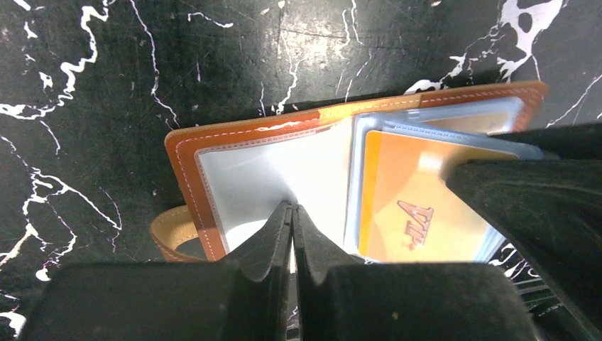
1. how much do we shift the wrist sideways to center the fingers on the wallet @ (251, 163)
1.5cm to the left to line up with the wallet @ (251, 163).
